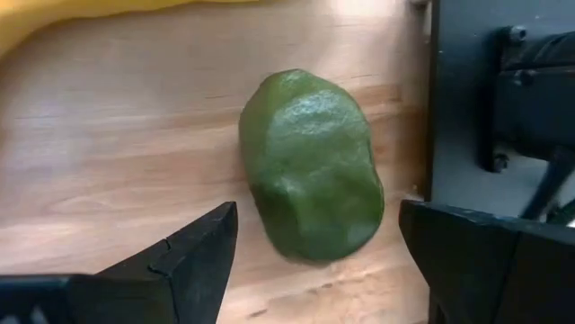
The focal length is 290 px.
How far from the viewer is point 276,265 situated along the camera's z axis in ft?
0.473

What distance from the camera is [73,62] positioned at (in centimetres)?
10.4

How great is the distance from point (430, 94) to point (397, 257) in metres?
0.092

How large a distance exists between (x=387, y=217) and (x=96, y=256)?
0.457ft

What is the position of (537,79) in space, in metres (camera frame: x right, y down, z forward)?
(0.088, -0.030, 0.104)

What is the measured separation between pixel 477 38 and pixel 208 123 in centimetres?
12.9

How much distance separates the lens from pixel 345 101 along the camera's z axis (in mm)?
99

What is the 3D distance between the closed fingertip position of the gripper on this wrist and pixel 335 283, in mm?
69

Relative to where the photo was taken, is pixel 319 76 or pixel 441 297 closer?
pixel 441 297

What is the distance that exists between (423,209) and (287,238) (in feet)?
0.146

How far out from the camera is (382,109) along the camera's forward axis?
14.7 centimetres

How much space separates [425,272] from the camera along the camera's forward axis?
9.0 centimetres

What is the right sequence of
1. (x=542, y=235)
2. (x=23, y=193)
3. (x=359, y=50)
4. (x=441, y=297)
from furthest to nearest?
1. (x=359, y=50)
2. (x=23, y=193)
3. (x=441, y=297)
4. (x=542, y=235)

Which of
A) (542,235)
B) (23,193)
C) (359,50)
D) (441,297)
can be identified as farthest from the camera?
(359,50)

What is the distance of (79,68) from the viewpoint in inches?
4.12

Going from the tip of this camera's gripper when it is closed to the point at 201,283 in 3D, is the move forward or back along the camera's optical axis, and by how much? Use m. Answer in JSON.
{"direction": "back", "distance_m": 0.036}

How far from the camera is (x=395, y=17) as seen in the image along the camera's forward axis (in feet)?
0.457

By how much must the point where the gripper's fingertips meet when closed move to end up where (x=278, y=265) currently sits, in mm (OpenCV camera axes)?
(-18, 32, 36)

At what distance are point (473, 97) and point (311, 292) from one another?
0.419 ft

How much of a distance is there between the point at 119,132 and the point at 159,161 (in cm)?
1.8

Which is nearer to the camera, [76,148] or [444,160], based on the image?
[76,148]

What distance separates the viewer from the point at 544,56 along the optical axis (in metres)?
0.113

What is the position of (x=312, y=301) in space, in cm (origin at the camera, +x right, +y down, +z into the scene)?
(1.0, 7.4, 15.5)

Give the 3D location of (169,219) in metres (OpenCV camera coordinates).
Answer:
(-0.053, 0.024, 0.124)

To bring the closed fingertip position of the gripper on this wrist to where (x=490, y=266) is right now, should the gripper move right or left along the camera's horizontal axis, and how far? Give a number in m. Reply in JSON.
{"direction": "right", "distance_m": 0.033}

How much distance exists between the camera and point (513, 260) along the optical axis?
0.193 feet
